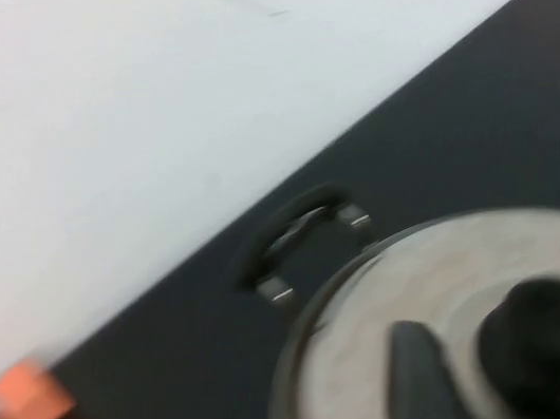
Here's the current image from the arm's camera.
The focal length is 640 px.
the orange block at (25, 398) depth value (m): 0.48
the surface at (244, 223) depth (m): 0.57
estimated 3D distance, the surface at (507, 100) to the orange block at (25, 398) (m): 0.47
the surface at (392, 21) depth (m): 0.56
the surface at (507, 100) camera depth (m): 0.58
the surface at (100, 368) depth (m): 0.51
